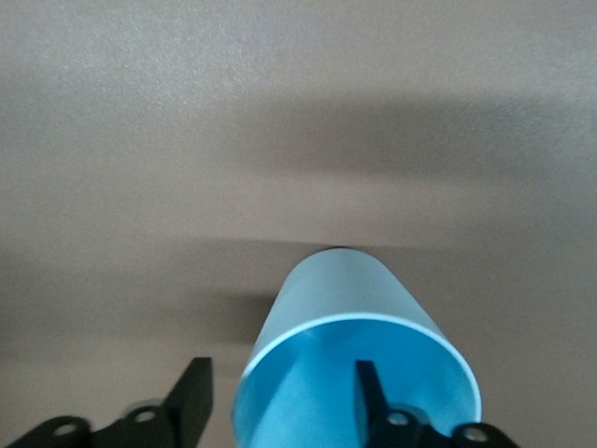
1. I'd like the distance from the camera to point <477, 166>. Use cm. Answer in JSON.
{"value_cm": 18.3}
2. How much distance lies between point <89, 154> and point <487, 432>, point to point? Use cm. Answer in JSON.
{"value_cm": 18.5}
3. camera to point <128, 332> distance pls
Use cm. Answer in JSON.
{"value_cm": 21.2}
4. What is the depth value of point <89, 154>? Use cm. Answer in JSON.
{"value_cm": 18.6}
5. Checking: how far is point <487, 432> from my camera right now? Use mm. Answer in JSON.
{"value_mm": 103}
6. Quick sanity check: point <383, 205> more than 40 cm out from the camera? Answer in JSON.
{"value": false}
